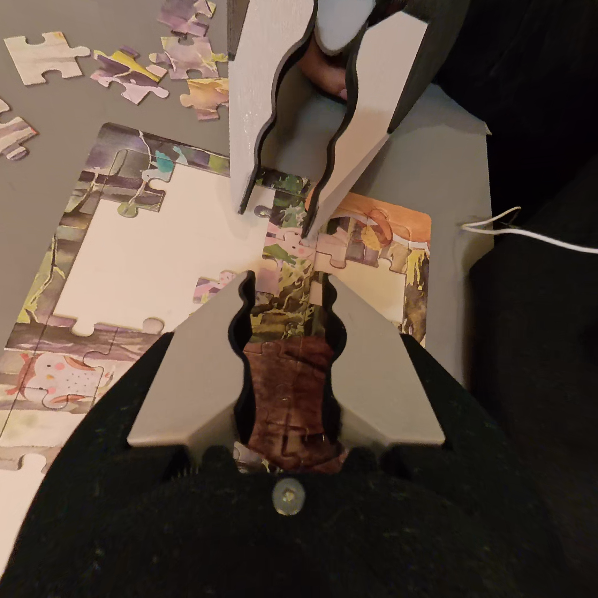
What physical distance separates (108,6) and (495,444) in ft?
1.01

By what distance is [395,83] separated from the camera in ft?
0.42

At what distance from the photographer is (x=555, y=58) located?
21.3cm

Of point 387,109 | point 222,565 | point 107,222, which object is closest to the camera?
point 222,565

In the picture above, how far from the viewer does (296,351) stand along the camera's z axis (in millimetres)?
158

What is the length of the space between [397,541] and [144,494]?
0.05 meters

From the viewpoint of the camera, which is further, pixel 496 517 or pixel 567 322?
pixel 567 322

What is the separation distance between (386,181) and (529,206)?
0.13 metres

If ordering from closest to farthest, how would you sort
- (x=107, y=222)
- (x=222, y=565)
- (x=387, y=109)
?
(x=222, y=565), (x=387, y=109), (x=107, y=222)

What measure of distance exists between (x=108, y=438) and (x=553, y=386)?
190mm

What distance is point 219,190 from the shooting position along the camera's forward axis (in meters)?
0.17

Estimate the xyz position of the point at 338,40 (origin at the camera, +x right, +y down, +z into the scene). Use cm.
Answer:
(2.0, -13.1, 14.5)

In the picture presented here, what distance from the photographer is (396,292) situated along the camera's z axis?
181 millimetres

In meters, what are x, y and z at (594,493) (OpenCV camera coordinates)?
(0.129, 0.085, 0.124)

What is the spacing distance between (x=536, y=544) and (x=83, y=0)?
0.33 meters

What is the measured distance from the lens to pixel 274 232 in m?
0.17

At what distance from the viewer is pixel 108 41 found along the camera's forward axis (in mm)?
180

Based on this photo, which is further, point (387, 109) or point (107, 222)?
point (107, 222)

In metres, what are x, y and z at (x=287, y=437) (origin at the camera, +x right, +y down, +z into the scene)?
(-0.006, 0.072, 0.145)

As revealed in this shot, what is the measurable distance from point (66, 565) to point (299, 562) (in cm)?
3.6

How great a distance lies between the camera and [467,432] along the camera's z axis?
0.213 feet

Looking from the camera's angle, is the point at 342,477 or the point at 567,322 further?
the point at 567,322

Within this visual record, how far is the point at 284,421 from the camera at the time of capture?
147 mm
